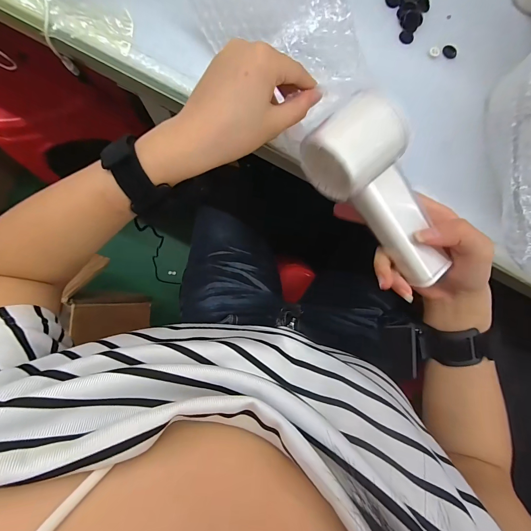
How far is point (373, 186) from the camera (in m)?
0.210
